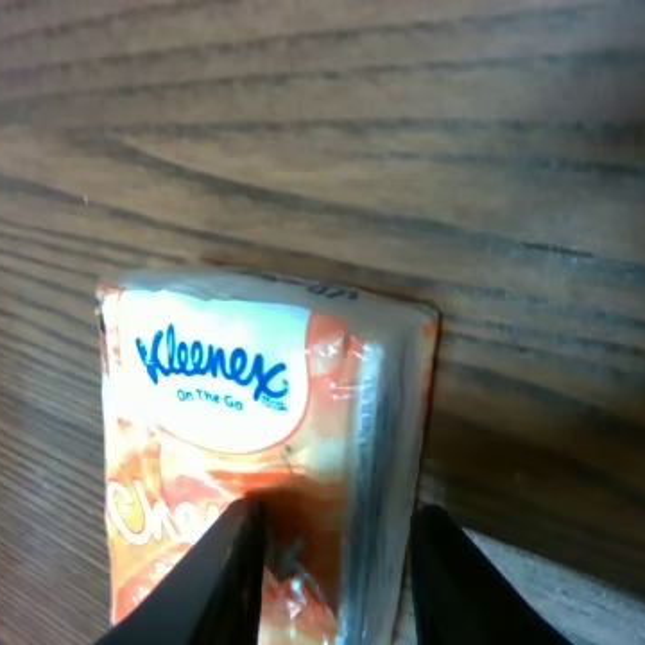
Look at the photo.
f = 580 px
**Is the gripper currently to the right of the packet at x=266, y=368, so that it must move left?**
yes

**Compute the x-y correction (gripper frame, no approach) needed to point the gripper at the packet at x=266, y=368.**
0.5 in left, then 1.1 in up.

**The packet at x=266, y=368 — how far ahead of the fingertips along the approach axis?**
0.2 in forward.

